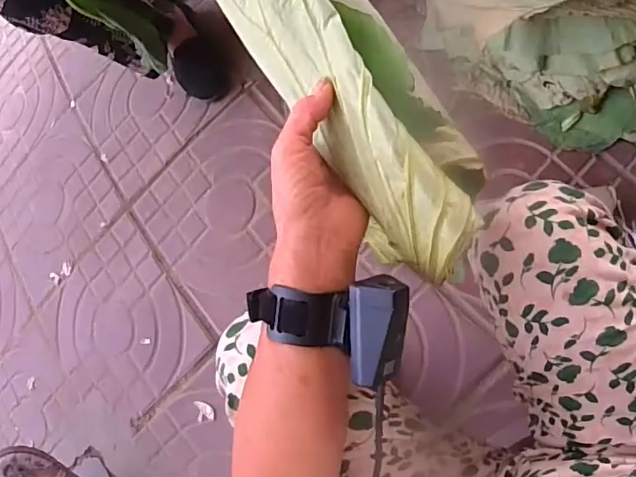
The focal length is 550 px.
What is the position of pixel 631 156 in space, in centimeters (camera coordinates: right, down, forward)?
(47.2, -11.7, 72.8)

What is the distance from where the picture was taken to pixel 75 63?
3.652 ft

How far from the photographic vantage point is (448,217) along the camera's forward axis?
0.31 metres

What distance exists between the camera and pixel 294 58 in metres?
0.37

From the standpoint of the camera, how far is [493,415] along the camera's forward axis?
715mm

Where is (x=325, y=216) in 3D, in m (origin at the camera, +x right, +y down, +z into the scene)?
(0.005, -0.014, 0.351)

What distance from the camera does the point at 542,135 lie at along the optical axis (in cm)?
77.3

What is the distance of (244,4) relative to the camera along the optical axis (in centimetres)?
39.5

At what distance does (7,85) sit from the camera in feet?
3.91

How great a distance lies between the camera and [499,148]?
0.79m

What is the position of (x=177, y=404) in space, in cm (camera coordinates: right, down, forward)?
(-24.2, 27.4, 86.2)

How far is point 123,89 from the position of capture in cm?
105.2

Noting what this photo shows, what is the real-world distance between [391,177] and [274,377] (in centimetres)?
15.0
